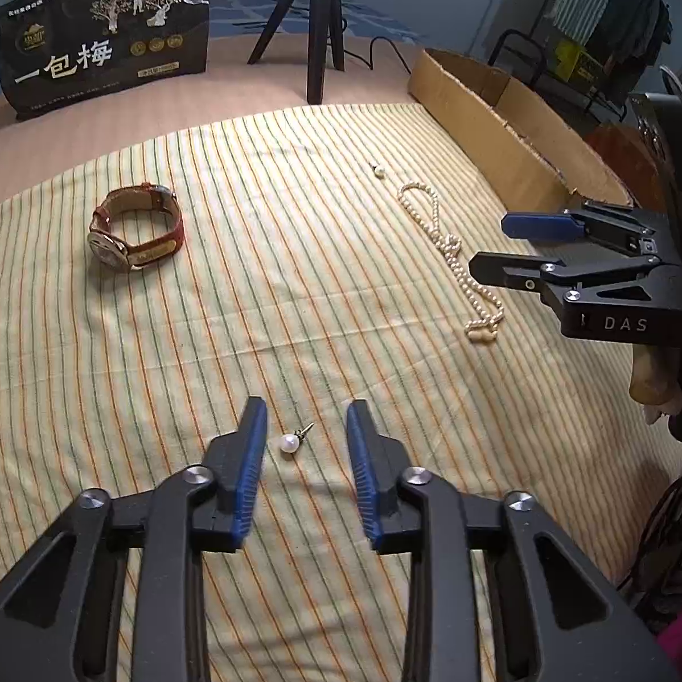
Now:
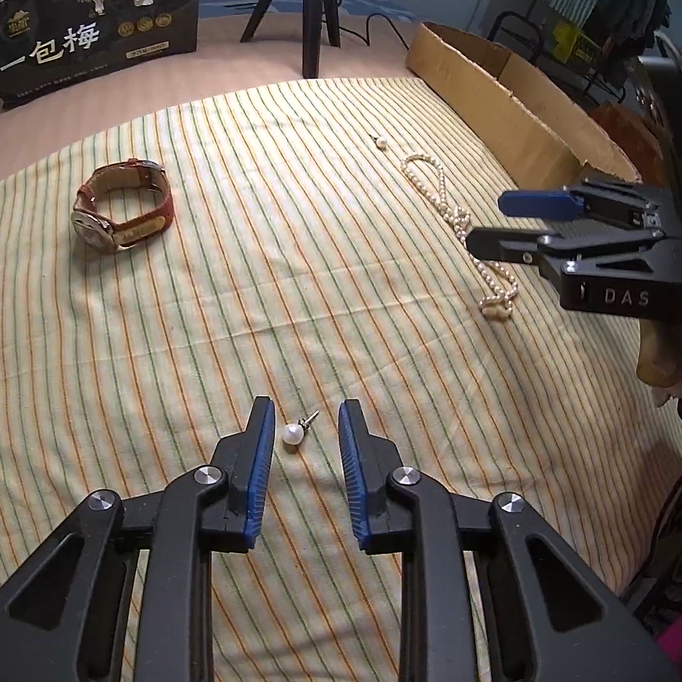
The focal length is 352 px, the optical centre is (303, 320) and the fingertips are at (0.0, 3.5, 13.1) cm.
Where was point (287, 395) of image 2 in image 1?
[284, 408]
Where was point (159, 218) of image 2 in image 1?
[171, 242]
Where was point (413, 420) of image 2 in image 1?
[399, 434]
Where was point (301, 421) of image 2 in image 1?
[297, 431]
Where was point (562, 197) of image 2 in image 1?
[563, 220]
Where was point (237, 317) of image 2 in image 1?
[241, 336]
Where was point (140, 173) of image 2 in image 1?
[153, 197]
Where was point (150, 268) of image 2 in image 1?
[162, 288]
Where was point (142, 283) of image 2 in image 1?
[154, 302]
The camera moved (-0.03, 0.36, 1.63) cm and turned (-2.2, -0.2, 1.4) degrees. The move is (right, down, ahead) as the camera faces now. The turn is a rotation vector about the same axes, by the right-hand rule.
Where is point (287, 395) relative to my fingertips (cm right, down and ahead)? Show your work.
Match in image 1: (284, 408)
Lens distortion: small
Without the rotation = (284, 408) rotated by (2.2, 0.2, -1.4) degrees = (287, 394)
Shift in y = 394 - 395 = -1 px, too small to triangulate
Depth by eye ≈ 14.5 cm
Right of the camera = (x - centre x) · depth / focal length = (287 - 303) · 14.5 / 352 = -0.7 cm
Down from the camera = (y - centre y) · depth / focal length = (395 - 320) · 14.5 / 352 = 3.1 cm
From the fingertips = (right, down, depth) - fingertips = (-0.7, 3.1, 14.5) - (0.0, 3.5, 13.1) = (-0.7, -0.4, 1.4) cm
Between the fingers? maybe
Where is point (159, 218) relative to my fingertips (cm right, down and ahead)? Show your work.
Match in image 1: (171, 242)
Lens distortion: too large to triangulate
Depth by eye ≈ 16.4 cm
Right of the camera ≈ -7.3 cm
Down from the camera ≈ -5.2 cm
From the fingertips = (right, down, depth) - fingertips = (-7.3, -5.2, 16.4) - (0.0, 3.5, 13.1) = (-7.3, -8.7, 3.3) cm
Between the fingers? no
